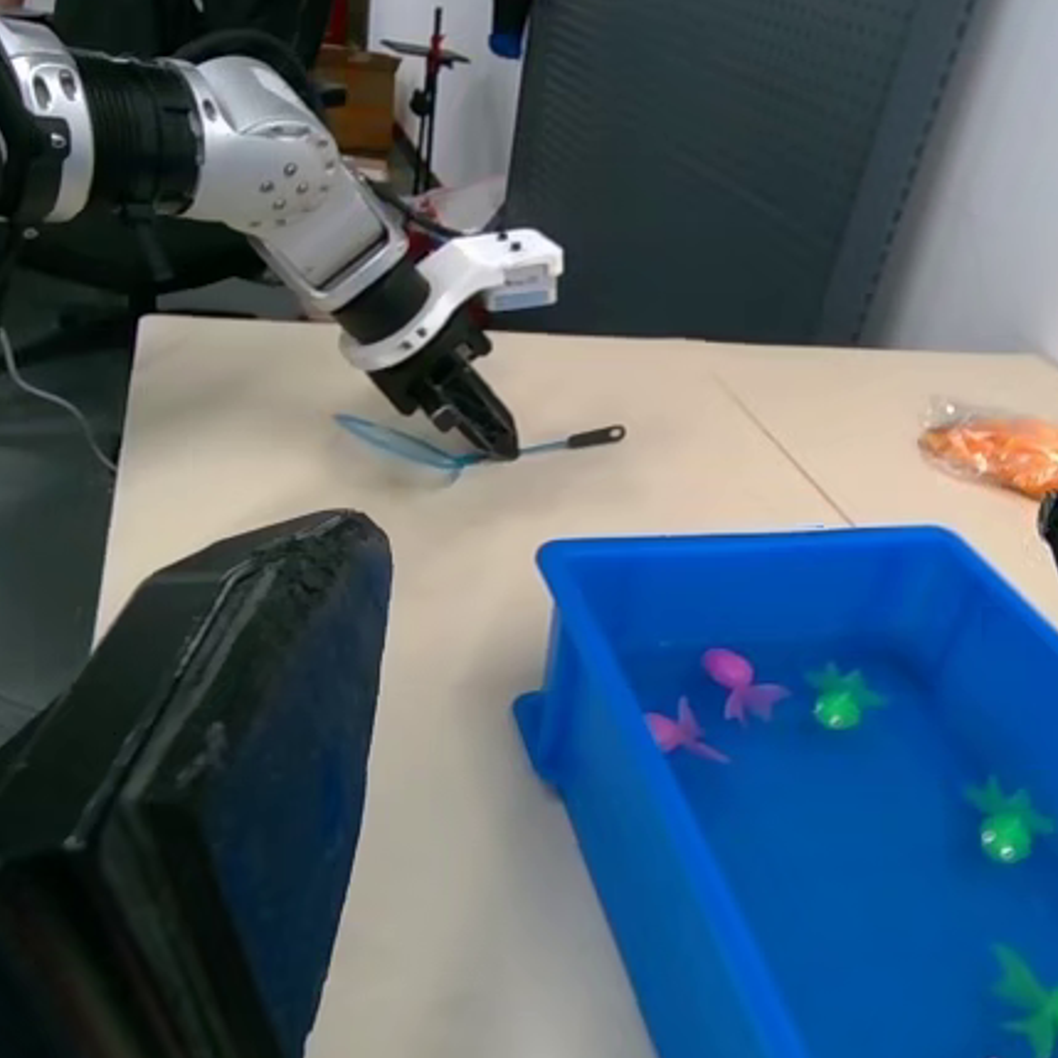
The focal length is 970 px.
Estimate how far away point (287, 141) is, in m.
0.406
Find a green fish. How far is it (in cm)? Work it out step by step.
Location: (1007, 832)
Edges: (974, 787), (1031, 849)
Size in the image = sqrt((1031 - 974)**2 + (849 - 787)**2) = 84 px
Real size ~ 3.0 cm
Distance = focal length * real size / size in the image = 970 * 3.0 / 84 = 34.6 cm
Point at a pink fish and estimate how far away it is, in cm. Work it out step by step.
Location: (728, 667)
Edges: (703, 663), (770, 714)
Size in the image = sqrt((770 - 703)**2 + (714 - 663)**2) = 84 px
Real size ~ 3.4 cm
Distance = focal length * real size / size in the image = 970 * 3.4 / 84 = 39.3 cm
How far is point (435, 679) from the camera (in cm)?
38.9
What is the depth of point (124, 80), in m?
0.368
